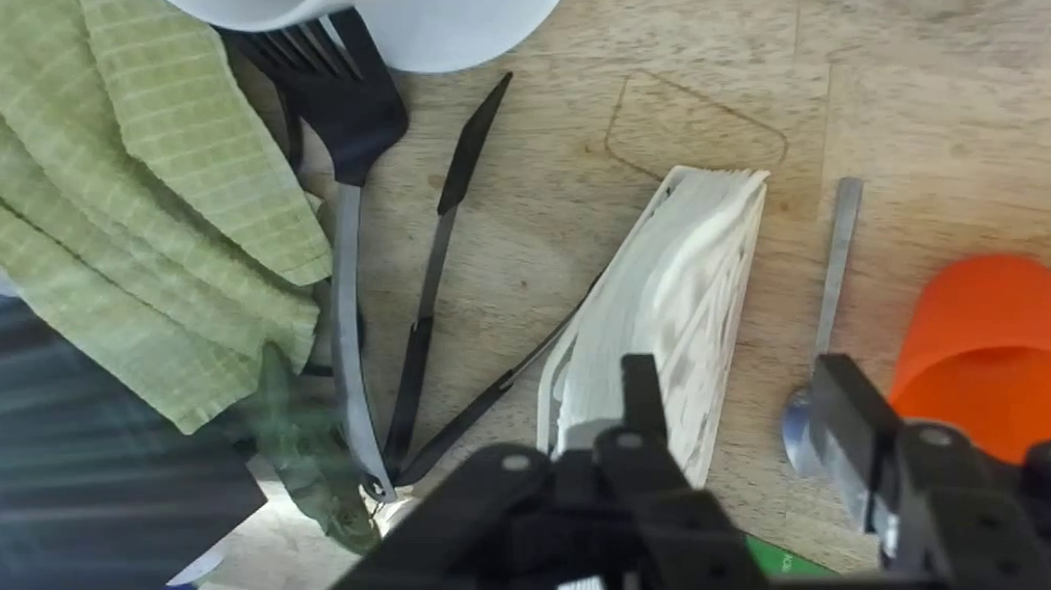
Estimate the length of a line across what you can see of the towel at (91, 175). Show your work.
Actual size ≈ 15.9 cm
Opposite edges: (1, 270), (219, 43)
Apparent size = √((219 − 1)² + (270 − 43)²) = 315 px
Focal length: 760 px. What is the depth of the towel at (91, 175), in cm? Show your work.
Distance = focal length × actual size ÷ apparent size = 760 × 15.9 ÷ 315 = 38.4 cm
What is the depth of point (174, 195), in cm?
39.1
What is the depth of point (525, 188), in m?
0.362
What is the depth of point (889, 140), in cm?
29.4
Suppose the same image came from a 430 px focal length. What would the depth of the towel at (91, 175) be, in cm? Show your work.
Distance = focal length × actual size ÷ apparent size = 430 × 15.9 ÷ 315 = 21.7 cm
